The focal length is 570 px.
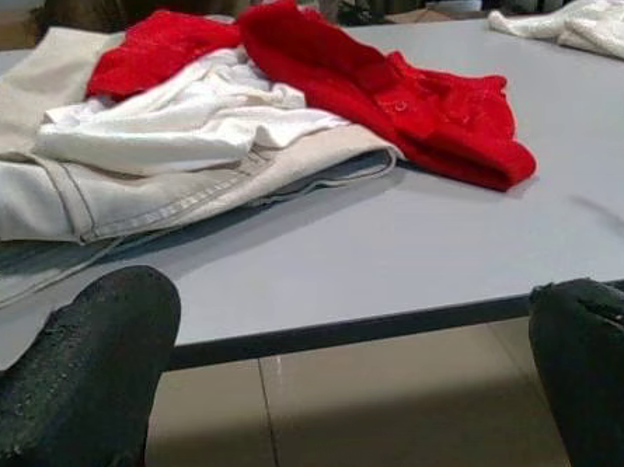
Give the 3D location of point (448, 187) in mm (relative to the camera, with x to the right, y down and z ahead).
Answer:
(93, -31, 395)

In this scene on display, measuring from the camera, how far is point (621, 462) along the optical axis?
7.1 centimetres

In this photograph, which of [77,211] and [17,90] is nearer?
[77,211]

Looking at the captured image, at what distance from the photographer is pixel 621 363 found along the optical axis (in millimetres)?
72

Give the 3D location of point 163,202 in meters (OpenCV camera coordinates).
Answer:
(-0.077, -0.016, 0.296)

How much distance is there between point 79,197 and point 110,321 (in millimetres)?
206

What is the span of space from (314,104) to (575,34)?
0.47 meters

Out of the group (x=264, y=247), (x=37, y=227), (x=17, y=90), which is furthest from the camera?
(x=17, y=90)

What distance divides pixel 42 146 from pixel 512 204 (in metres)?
0.28

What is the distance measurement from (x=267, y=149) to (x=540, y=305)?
0.924 feet

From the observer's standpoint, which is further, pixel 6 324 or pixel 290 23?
pixel 290 23

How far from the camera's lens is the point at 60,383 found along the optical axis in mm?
63

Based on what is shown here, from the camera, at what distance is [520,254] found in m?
0.32

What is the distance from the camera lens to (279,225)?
1.138 feet

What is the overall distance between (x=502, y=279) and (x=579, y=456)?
0.746ft

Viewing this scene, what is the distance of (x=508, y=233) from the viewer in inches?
13.43

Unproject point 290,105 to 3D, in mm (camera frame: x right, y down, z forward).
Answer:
(-16, -97, 443)

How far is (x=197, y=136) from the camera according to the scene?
12.55 inches

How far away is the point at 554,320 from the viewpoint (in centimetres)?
8.9

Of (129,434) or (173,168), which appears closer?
(129,434)

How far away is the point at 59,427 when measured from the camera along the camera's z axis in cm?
6.0

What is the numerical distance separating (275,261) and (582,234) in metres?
0.18

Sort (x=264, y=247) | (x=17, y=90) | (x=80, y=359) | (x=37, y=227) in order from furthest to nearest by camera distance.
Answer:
1. (x=17, y=90)
2. (x=264, y=247)
3. (x=37, y=227)
4. (x=80, y=359)
